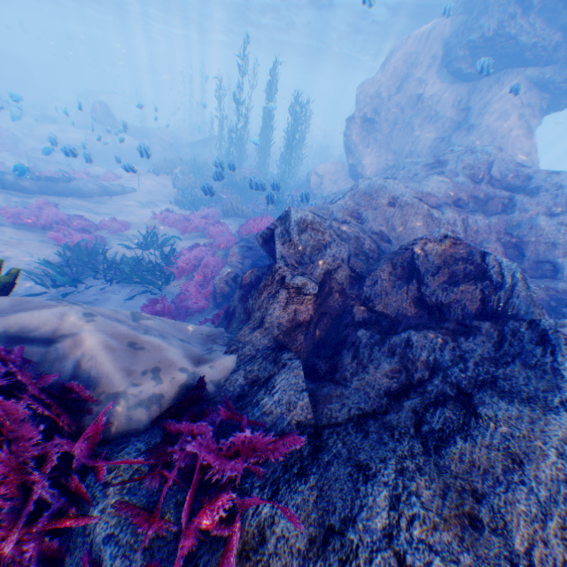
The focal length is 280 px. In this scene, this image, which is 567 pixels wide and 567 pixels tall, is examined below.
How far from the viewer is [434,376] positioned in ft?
11.0

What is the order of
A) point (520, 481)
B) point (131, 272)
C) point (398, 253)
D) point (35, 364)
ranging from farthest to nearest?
1. point (131, 272)
2. point (398, 253)
3. point (35, 364)
4. point (520, 481)

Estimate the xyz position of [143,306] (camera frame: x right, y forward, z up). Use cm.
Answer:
(-355, 722, -58)

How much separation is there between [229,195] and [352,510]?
1643 cm

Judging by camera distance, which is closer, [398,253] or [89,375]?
[89,375]

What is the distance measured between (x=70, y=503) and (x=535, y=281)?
9.28 metres

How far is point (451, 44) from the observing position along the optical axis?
1401 centimetres

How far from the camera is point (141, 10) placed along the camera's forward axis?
33.8 metres

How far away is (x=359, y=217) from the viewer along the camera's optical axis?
7129 mm

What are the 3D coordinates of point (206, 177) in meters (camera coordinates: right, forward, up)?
(-5.11, 18.89, 7.05)

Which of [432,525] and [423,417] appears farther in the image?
[423,417]

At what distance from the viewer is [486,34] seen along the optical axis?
12.3 metres

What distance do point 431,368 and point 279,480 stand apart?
88.7 inches

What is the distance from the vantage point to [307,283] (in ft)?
14.4

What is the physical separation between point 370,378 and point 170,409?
92.3 inches

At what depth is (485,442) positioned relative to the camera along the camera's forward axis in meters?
2.46

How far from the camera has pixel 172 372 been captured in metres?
3.20

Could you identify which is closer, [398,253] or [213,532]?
[213,532]

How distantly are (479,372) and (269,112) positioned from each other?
1890cm

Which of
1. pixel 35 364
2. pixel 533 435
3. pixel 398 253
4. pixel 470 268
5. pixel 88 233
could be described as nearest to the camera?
pixel 533 435

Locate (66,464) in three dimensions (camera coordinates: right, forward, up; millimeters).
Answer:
(-1831, 2396, -1532)

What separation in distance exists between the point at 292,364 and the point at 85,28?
85.1m

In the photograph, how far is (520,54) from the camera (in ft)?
39.7
